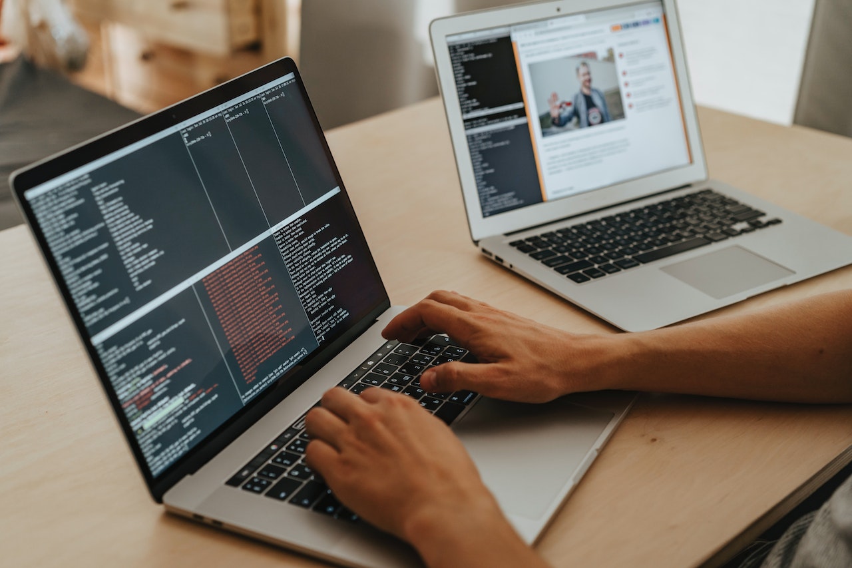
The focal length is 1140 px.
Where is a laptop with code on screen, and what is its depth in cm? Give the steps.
Position in the image: (262, 319)
Edges: (62, 152), (531, 541)
Apparent size = √((531 - 62)² + (541 - 152)²) = 609 px
Actual size ≈ 42.8 cm
Distance = focal length · actual size / apparent size = 1140 · 42.8 / 609 = 80.1 cm
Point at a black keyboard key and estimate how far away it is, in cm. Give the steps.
Position in the image: (671, 250)
Edges: (616, 264), (709, 240)
Apparent size = √((709 - 616)² + (264 - 240)²) = 96 px
Actual size ≈ 9.1 cm
Distance = focal length · actual size / apparent size = 1140 · 9.1 / 96 = 108.1 cm
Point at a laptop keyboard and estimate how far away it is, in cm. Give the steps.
Position in the image: (642, 236)
Edges: (512, 246), (781, 220)
Apparent size = √((781 - 512)² + (246 - 220)²) = 270 px
Actual size ≈ 26.2 cm
Distance = focal length · actual size / apparent size = 1140 · 26.2 / 270 = 110.6 cm
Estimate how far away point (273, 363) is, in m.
0.843
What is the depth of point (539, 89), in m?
1.119
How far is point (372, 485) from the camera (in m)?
0.729
